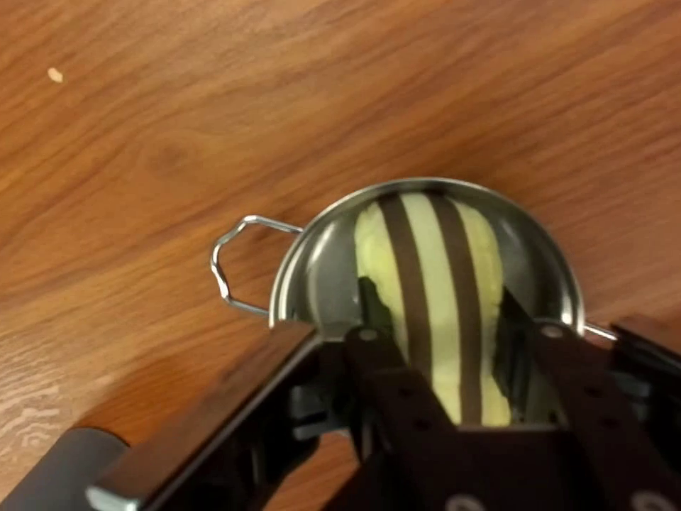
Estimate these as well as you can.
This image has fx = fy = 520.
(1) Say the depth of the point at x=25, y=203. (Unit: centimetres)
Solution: 21.0 centimetres, roughly.
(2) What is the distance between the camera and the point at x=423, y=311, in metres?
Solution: I'd estimate 0.144 metres.
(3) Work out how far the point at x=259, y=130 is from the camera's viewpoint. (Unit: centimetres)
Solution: Maybe 18.7 centimetres.
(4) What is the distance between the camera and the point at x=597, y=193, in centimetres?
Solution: It's 17.7 centimetres away.
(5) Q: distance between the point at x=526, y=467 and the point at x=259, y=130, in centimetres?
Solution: Approximately 14.1 centimetres.
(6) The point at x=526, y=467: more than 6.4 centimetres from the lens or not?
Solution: yes
